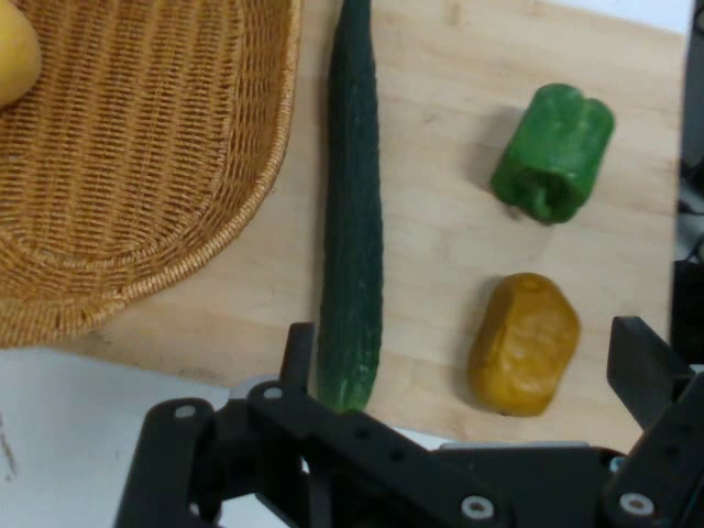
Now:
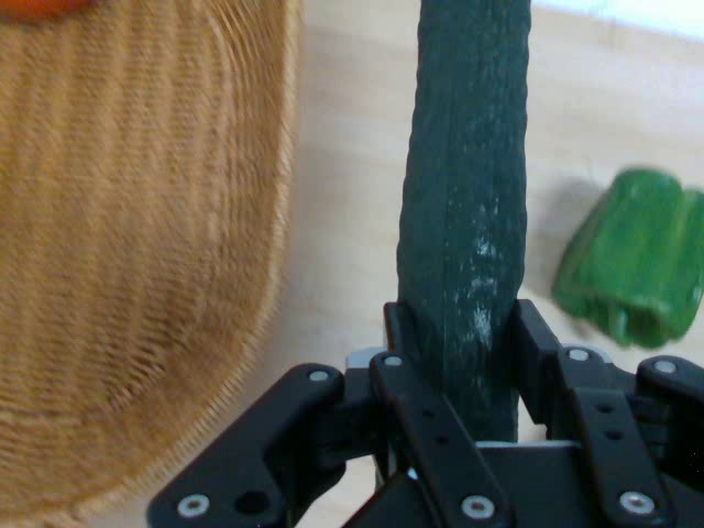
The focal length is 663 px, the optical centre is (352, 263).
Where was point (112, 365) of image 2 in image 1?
[142, 223]
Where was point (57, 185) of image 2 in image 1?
[102, 86]
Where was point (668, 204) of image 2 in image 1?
[574, 105]
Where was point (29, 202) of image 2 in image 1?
[78, 98]
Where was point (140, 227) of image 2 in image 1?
[168, 121]
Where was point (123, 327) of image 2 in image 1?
[152, 194]
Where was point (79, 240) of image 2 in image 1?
[118, 128]
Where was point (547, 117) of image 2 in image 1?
[488, 62]
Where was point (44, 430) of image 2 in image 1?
[83, 269]
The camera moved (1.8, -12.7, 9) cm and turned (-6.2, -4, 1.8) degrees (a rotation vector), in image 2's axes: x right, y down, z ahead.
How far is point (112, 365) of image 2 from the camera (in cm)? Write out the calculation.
Same point in image 1: (142, 223)
Lens distortion: small
With the camera's turn undone = (142, 223) rotated by (6.2, 4, -1.8) degrees = (188, 158)
Parallax in y = 158 - 365 = -207 px
Pixels from centre = 158 - 263 = -105 px
Depth = (focal length × move down - pixels from centre × move ahead) / parallax = (663 × (-12.7) - (-105) × 9) / (-207) = (-8420.1 - (-945)) / (-207) = -7475.1 / (-207) = 36.1 cm
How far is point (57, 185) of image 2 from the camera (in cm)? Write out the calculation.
Same point in image 1: (102, 86)
Lens distortion: small
With the camera's turn undone = (102, 86) rotated by (6.2, 4, -1.8) degrees = (139, 19)
Parallax in y = 19 - 185 = -166 px
Pixels from centre = 19 - 263 = -244 px
Depth = (focal length × move down - pixels from centre × move ahead) / parallax = (663 × (-12.7) - (-244) × 9) / (-166) = (-8420.1 - (-2196)) / (-166) = -6224.1 / (-166) = 37.5 cm
